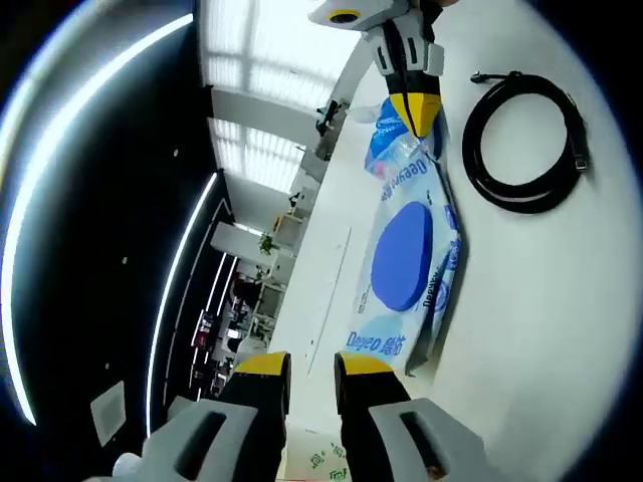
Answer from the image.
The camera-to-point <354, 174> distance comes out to 53.2 centimetres.
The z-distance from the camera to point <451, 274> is 13.6 centimetres.
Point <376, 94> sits 57.7 centimetres from the camera.
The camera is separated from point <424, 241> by 17.1 centimetres.
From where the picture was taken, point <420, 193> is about 20.2 centimetres away.
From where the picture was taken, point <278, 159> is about 329.2 centimetres away.
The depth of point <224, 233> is 434.8 centimetres.
